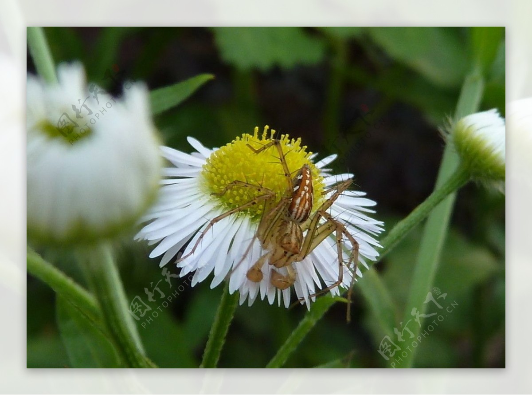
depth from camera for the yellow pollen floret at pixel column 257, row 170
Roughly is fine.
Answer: Approximately 65 mm
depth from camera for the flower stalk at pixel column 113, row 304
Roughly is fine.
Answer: Approximately 59 mm
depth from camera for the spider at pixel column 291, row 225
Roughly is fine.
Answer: Approximately 64 mm
